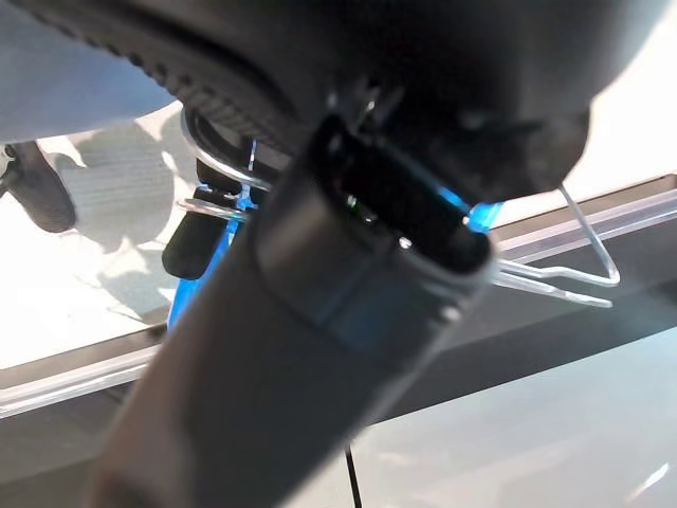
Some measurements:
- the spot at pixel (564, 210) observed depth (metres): 0.567
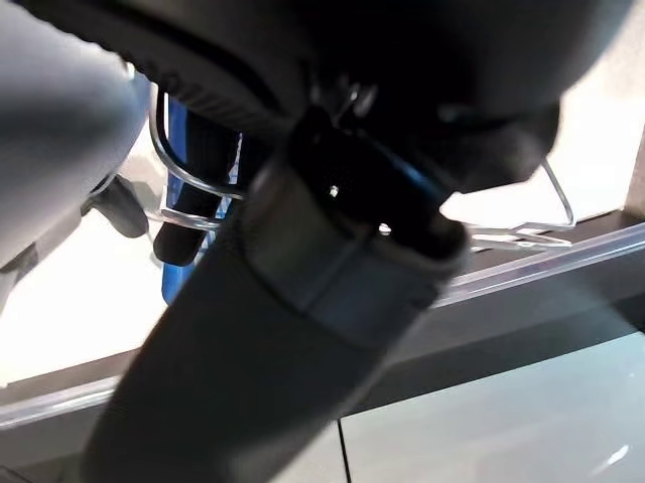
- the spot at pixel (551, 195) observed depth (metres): 0.652
